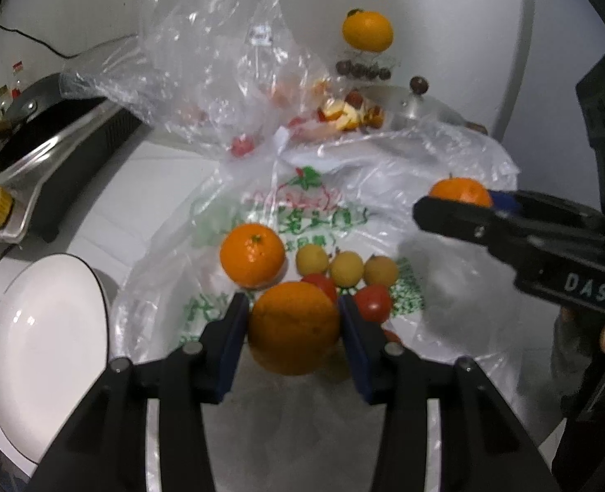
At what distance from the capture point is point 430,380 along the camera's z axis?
6.7cm

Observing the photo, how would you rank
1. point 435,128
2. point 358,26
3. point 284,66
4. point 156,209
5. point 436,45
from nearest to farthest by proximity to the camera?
point 435,128 < point 156,209 < point 284,66 < point 358,26 < point 436,45

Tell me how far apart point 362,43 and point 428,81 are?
11.22 inches

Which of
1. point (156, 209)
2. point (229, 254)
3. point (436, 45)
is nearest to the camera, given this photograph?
point (229, 254)

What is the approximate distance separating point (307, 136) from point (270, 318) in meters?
0.17

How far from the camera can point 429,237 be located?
0.21 metres

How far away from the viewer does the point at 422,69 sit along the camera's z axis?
1.555 feet

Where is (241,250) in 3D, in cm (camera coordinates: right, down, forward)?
(-3.8, 0.3, 15.5)

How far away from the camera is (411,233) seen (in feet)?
0.71

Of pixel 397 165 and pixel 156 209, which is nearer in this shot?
pixel 397 165

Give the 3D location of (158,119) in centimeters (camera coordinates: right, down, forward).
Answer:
(-19.1, -16.8, 26.7)

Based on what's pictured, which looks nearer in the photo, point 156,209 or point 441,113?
point 156,209

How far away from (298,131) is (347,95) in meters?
0.24

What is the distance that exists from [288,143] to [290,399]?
0.20 meters

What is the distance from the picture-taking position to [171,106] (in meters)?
0.26

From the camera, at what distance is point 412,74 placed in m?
0.49

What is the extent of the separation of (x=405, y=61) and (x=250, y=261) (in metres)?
0.62

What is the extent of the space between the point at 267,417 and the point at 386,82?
53.0 centimetres

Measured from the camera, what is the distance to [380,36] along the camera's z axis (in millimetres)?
316

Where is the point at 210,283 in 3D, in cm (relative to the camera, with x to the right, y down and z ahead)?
(-6.7, 2.7, 17.4)

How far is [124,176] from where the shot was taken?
0.26 metres

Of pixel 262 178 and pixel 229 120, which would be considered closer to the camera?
pixel 262 178

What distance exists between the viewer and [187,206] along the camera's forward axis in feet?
0.60
